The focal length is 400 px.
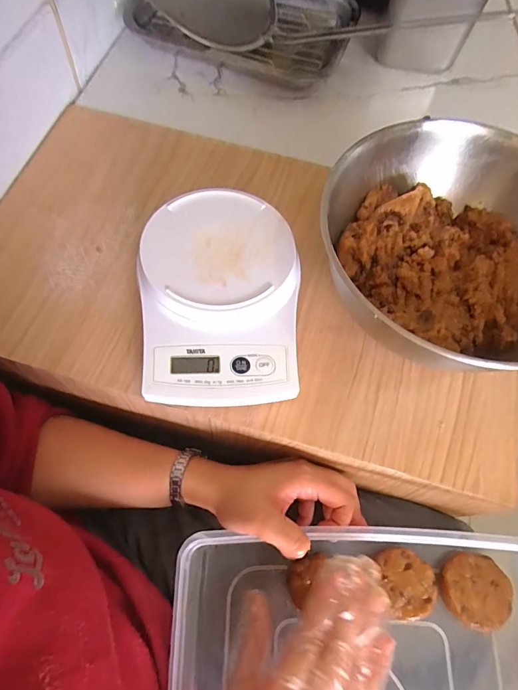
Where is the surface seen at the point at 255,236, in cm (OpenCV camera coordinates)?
(-0.4, -8.7, 34.2)

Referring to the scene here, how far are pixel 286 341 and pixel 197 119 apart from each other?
0.336m

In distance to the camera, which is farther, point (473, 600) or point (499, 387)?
point (499, 387)

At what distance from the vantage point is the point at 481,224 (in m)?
0.374

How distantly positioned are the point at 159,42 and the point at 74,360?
1.307 ft

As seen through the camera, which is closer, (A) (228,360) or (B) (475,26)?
(A) (228,360)

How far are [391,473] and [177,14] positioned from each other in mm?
616

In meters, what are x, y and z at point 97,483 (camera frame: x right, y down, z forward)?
(-0.135, 0.118, 0.321)

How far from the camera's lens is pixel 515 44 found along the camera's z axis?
0.499 metres

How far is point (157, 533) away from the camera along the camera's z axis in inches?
13.25

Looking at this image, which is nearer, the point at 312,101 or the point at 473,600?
the point at 473,600

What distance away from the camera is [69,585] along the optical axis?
0.648 ft

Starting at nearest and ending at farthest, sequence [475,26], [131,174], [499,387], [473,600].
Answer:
[473,600]
[499,387]
[131,174]
[475,26]

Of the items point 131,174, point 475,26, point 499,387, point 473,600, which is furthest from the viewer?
point 475,26

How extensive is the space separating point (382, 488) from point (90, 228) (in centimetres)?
36.5

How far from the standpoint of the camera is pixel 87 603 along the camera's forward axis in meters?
0.202

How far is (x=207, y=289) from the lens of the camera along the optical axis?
0.319 m

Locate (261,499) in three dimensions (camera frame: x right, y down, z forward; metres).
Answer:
(0.001, 0.117, 0.290)

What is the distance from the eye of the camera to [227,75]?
0.489 m

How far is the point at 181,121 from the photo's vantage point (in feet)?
1.671

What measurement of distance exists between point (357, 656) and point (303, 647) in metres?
0.037

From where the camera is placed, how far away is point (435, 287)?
337 mm

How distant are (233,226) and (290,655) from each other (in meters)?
0.316
